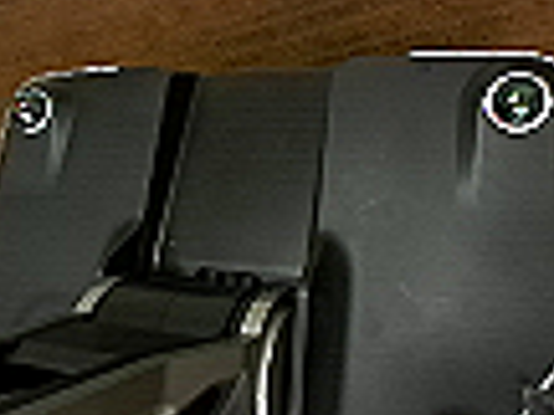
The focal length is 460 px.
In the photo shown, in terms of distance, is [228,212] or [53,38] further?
[53,38]

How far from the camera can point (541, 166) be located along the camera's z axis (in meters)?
0.377

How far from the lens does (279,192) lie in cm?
49.0

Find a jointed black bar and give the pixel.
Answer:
(151, 345)

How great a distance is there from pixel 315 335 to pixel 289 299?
4.6 cm

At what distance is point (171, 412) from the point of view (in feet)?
0.852

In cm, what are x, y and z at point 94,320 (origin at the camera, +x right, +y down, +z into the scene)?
(-14.0, 8.8, 37.8)

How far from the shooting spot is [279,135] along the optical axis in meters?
0.510

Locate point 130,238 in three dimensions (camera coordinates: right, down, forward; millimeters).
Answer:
(-150, 32, 500)

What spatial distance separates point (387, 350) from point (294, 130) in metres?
0.249

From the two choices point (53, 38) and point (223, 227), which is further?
point (53, 38)

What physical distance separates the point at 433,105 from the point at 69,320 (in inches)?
13.97

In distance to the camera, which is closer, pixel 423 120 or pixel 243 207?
pixel 423 120

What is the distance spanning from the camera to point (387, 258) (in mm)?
404

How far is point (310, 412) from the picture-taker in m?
0.387

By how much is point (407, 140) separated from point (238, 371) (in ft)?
0.816

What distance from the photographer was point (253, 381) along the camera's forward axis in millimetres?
333

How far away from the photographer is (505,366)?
363 mm
